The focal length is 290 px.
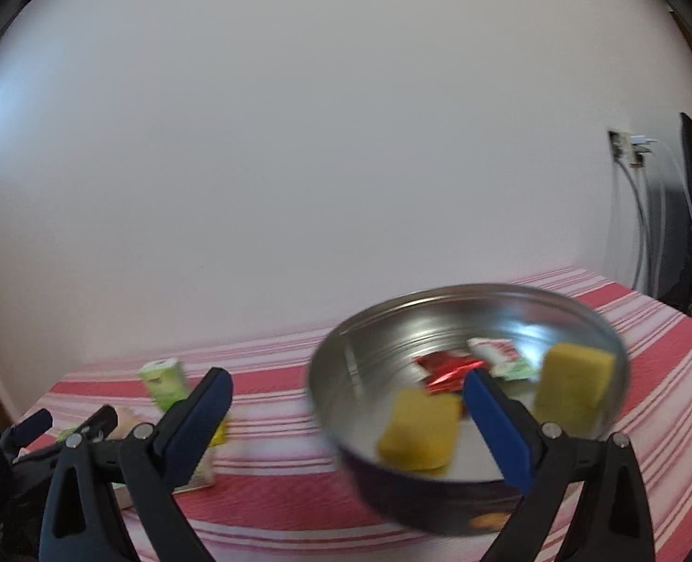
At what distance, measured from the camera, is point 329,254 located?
1.459ft

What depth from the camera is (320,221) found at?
0.429 metres

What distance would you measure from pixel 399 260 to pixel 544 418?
33.3cm

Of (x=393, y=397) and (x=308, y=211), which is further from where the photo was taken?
(x=308, y=211)

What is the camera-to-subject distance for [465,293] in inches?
12.53

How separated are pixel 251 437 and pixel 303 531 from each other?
12.1 centimetres

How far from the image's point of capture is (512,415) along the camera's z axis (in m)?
0.072

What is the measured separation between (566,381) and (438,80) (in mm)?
463

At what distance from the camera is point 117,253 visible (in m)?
0.403

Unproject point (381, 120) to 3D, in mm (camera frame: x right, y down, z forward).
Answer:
(54, -247, 392)

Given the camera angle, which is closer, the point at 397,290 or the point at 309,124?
the point at 309,124

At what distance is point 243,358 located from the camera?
0.406 m

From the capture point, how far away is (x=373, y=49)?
353 millimetres

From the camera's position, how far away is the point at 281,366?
365 millimetres

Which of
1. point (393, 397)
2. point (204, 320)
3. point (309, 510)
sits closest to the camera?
point (309, 510)

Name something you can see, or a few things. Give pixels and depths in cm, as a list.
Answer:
- red wrapper (448, 367): 24.0 cm
- striped cloth (280, 498): 16.7 cm
- white sachet (493, 349): 25.4 cm

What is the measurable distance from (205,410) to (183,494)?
0.608 feet

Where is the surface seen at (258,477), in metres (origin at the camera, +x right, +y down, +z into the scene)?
(-0.072, 0.161, 0.189)
